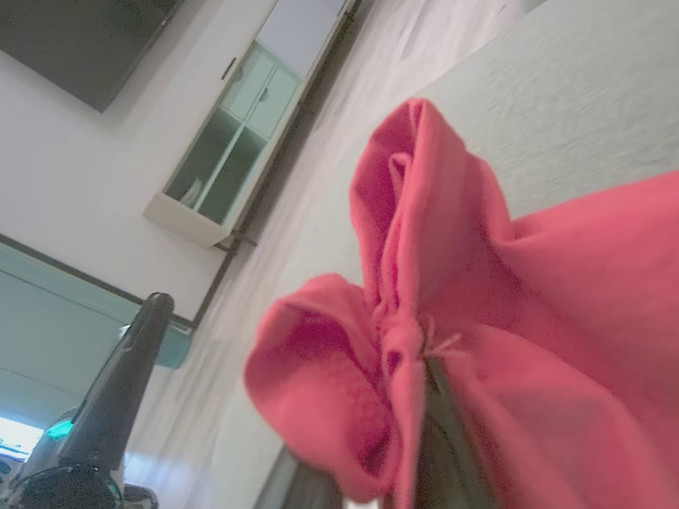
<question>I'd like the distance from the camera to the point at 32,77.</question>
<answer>2.12 m</answer>
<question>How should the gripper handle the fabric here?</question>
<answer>Pinch a fold firmly and lift slowly so the soft material doesn't slip or snag.</answer>
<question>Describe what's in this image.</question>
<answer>A gripper at a pale surface with bunched pinkish-red fabric, with a low white cabinet against a wall, a wood-look floor and part of a dark robot arm behind.</answer>
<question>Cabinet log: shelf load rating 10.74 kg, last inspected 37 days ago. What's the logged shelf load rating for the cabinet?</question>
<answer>10.74 kg</answer>
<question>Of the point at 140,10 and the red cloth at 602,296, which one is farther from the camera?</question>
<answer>the point at 140,10</answer>
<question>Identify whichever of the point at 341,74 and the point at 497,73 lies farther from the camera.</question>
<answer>the point at 341,74</answer>
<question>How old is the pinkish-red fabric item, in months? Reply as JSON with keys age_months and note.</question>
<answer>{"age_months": null, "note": "can't tell the age from a photo"}</answer>
